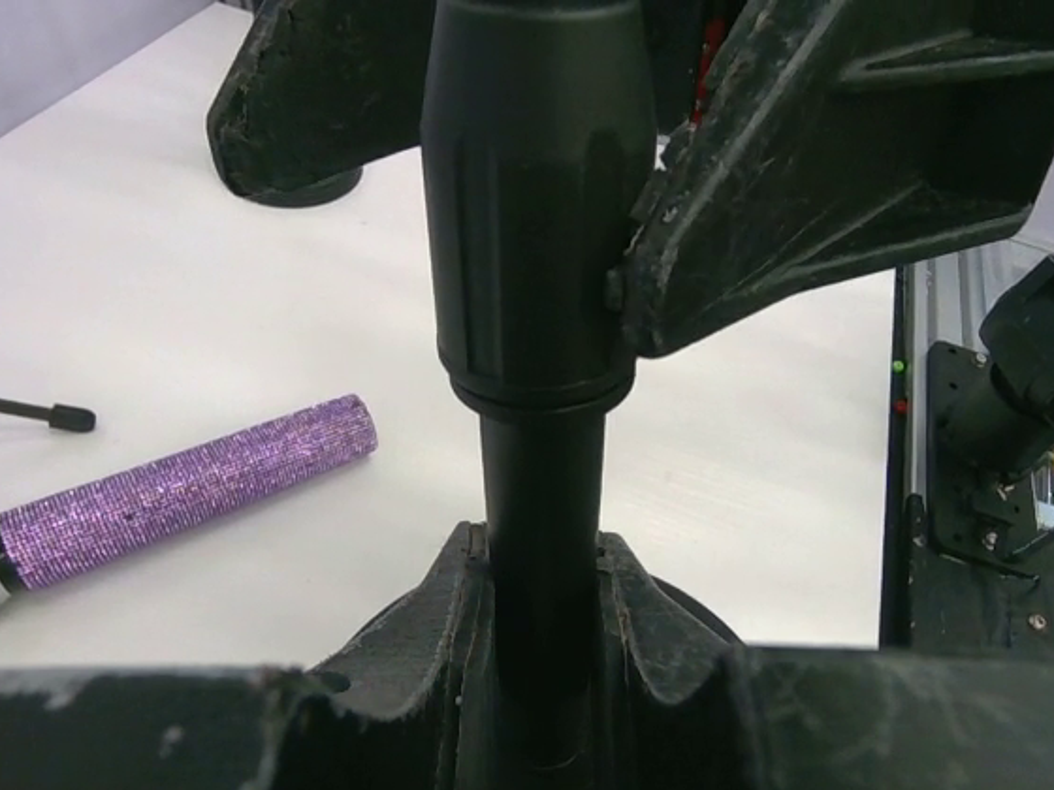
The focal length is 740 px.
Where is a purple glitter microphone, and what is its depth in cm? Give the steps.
Position in the image: (66, 535)
Edge pixels: (140, 467), (169, 534)
Apparent span = √((169 - 140)² + (534 - 467)²) = 73 px
True span ≈ 3.7 cm
Depth = focal length × true span / apparent span = 740 × 3.7 / 73 = 37.5 cm
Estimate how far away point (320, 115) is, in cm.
12.2
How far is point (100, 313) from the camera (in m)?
0.471
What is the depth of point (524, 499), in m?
0.102
